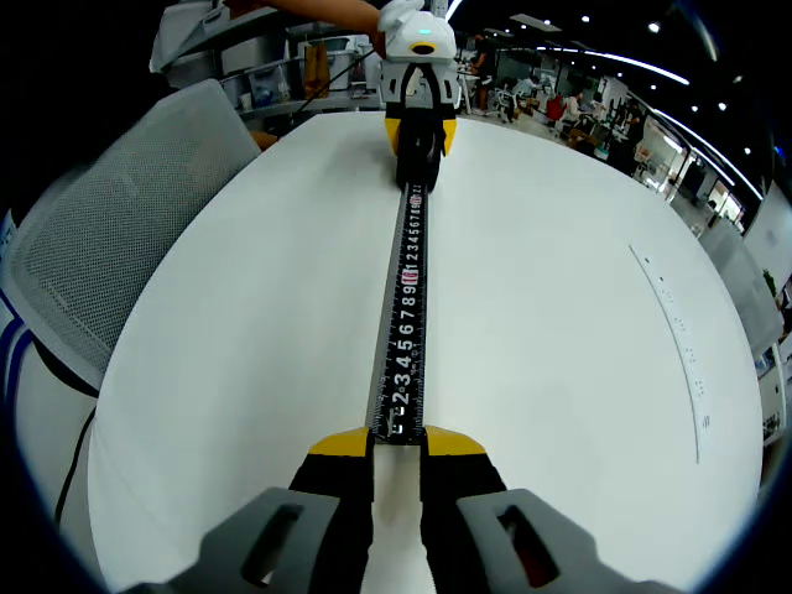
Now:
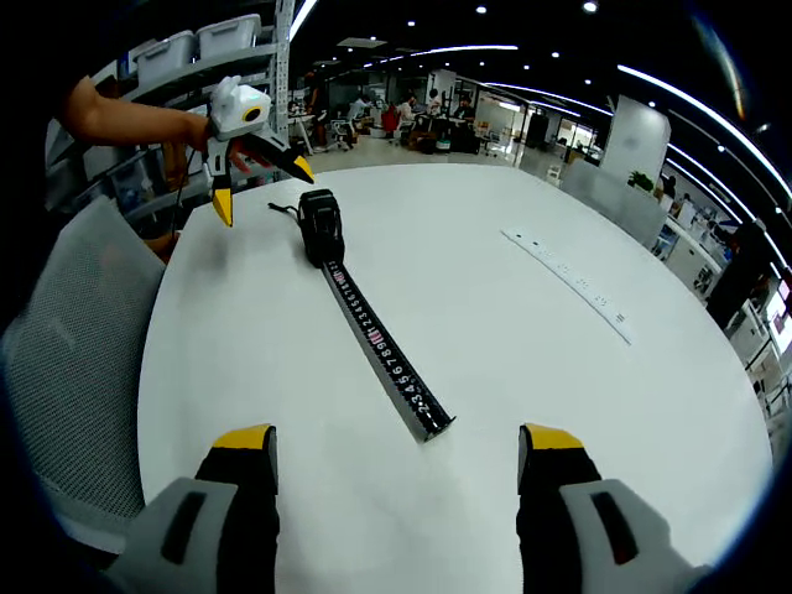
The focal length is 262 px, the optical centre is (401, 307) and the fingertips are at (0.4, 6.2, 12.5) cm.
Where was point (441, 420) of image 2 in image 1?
[409, 429]
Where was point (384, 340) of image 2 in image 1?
[416, 286]
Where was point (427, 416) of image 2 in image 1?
[396, 411]
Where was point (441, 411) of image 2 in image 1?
[418, 416]
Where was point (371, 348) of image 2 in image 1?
[395, 286]
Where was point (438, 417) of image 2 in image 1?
[409, 422]
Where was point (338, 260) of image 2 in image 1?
[425, 186]
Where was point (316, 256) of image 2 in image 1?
[402, 175]
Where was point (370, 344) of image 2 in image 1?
[397, 281]
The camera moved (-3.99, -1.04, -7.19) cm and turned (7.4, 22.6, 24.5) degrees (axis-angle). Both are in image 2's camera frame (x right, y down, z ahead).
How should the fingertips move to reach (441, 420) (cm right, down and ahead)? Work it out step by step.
Same point in image 1: (409, 429)
Lens distortion: small
Without the rotation = (409, 429) rotated by (-7.4, -22.6, -24.5) degrees = (366, 483)
Disparity in x = 366 - 441 = -75 px
Pixels from centre = 366 - 401 = -35 px
Depth = (focal length * move right - pixels from centre * move ahead) / disparity = (262 * (-3.99) - (-35) * (-7.19)) / (-75) = (-1045.38 - 251.65) / (-75) = -1297.03 / (-75) = 17.3 cm
Right of the camera ≈ 2.9 cm
Down from the camera ≈ 8.1 cm
Offset = (right, down, depth) - fingertips = (2.9, 8.1, 17.3) - (0.4, 6.2, 12.5) = (2.5, 1.9, 4.8) cm
Between the fingers? no
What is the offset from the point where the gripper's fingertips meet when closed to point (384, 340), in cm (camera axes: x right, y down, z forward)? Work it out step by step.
Same point in image 1: (416, 286)
Lens distortion: small
Without the rotation = (416, 286) rotated by (-7.4, -22.6, -24.5) degrees = (309, 337)
Disparity in x = 309 - 384 = -75 px
Pixels from centre = 309 - 401 = -92 px
Depth = (focal length * move right - pixels from centre * move ahead) / disparity = (262 * (-3.99) - (-92) * (-7.19)) / (-75) = (-1045.38 - 661.48) / (-75) = -1706.86 / (-75) = 22.8 cm
Right of the camera = (x - centre x) * depth / focal length = (384 - 401) * 22.8 / 262 = -1.5 cm
Down from the camera = (y - centre y) * depth / focal length = (340 - 307) * 22.8 / 262 = 2.9 cm
Offset = (right, down, depth) - fingertips = (-1.5, 2.9, 22.8) - (0.4, 6.2, 12.5) = (-1.9, -3.3, 10.3) cm
Between the fingers? no
